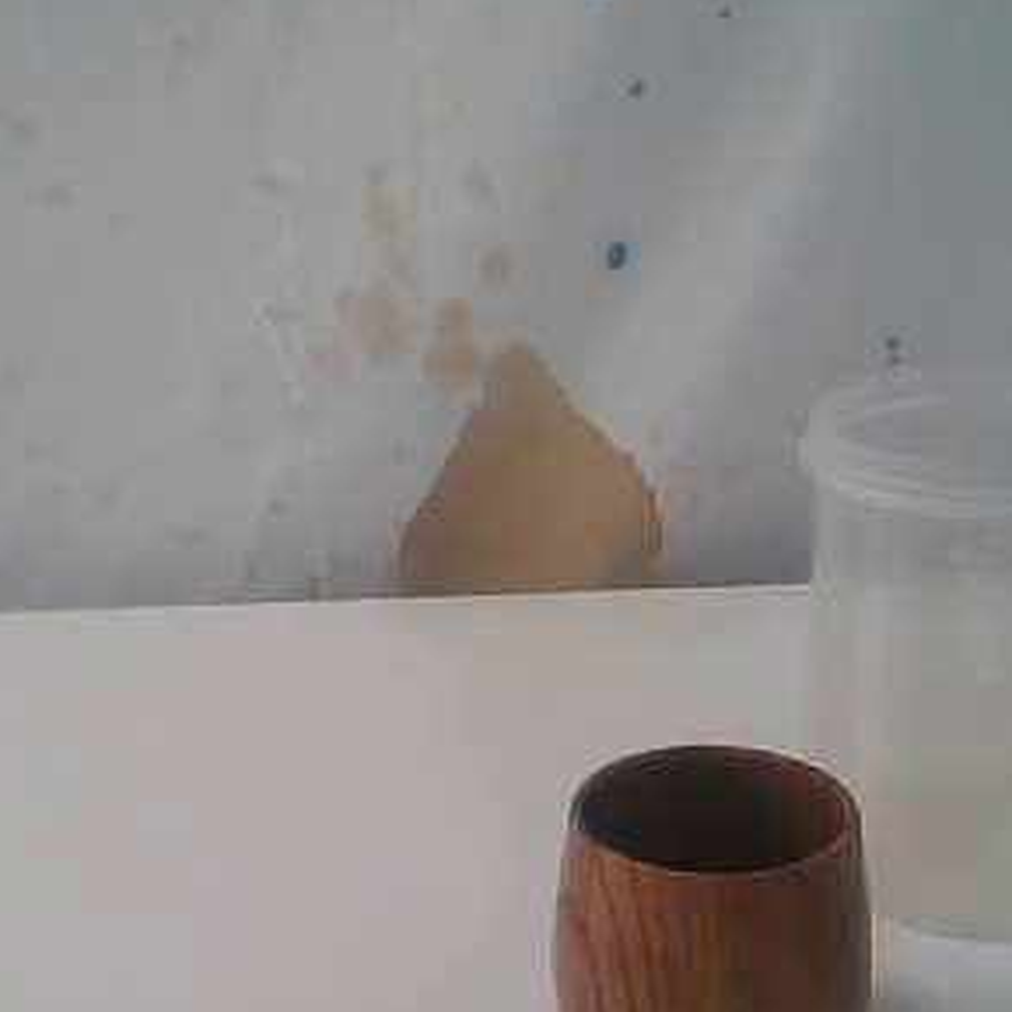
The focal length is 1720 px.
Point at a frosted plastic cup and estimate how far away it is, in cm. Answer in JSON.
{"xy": [996, 502], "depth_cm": 44.7}
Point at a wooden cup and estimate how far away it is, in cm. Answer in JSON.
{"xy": [716, 933], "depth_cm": 38.4}
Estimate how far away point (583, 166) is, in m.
0.72
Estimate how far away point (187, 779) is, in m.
0.61
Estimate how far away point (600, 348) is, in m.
0.76
